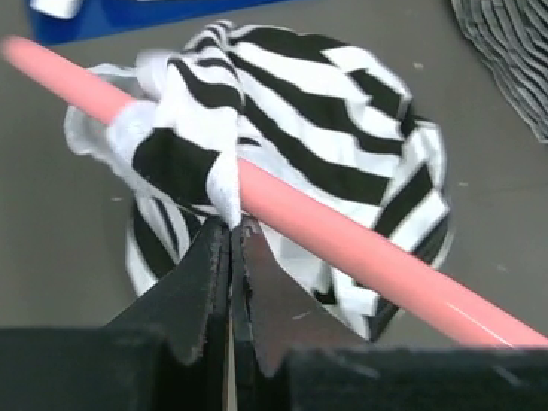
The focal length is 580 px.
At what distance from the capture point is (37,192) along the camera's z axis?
0.399 meters

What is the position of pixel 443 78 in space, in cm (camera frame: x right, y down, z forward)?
(14.4, -11.0, 50.3)

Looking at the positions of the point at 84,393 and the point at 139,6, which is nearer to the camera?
the point at 84,393

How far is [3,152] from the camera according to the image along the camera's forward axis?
0.398 metres

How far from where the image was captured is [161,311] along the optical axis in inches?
3.36

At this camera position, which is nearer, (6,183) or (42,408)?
(42,408)

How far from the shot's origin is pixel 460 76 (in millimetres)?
508

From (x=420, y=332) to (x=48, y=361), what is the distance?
439 mm

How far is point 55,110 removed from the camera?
0.412 m

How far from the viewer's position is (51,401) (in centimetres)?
3.2

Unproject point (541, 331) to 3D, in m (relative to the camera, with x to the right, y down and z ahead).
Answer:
(0.208, 0.097, 0.479)

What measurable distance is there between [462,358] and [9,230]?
1.324ft

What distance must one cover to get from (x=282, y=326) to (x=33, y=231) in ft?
1.165

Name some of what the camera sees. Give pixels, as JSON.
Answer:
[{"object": "hanger", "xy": [340, 240]}]

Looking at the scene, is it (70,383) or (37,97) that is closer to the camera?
(70,383)

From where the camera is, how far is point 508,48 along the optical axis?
0.515 meters

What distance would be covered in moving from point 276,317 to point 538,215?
469 millimetres

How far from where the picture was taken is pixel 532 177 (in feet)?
1.659
